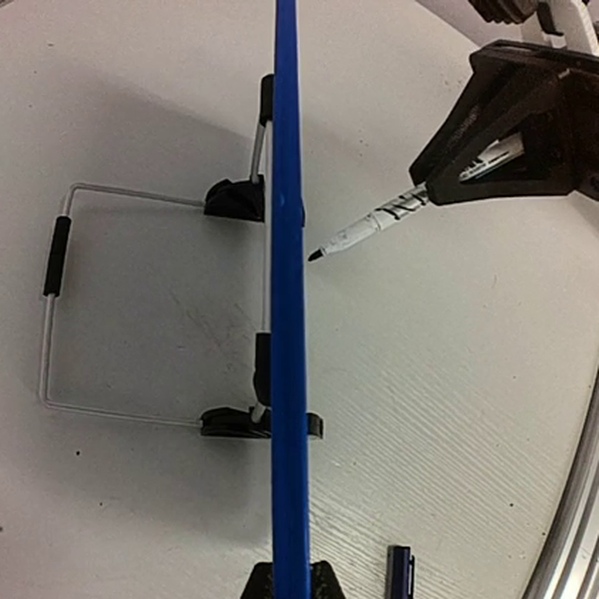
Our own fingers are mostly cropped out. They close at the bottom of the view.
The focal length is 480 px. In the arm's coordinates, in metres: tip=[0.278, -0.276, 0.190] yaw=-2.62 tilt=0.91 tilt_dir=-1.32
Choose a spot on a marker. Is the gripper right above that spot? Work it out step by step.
Marker: at (506, 149)
Going straight down, the gripper lands at: (194, 546)
Error right in the image ≈ 0.113 m
Error up in the image ≈ 0.178 m
Image right, in the arm's axes = (cos(yaw), sin(yaw)) = (cos(-2.62), sin(-2.62)) = (-0.867, -0.498)
Image up, in the arm's axes = (-sin(yaw), cos(yaw)) = (0.498, -0.867)
Move = error right × image right + error up × image up = 0.113 × (-0.867, -0.498) + 0.178 × (0.498, -0.867) = (-0.009, -0.211) m
Goal = tip + move = (0.278, -0.276) + (-0.009, -0.211) = (0.269, -0.487) m
Length of the move = √((-0.009)² + (-0.211)²) = 0.211 m
Lined up (within 0.02 m)? 0.211 ≥ 0.02, so no
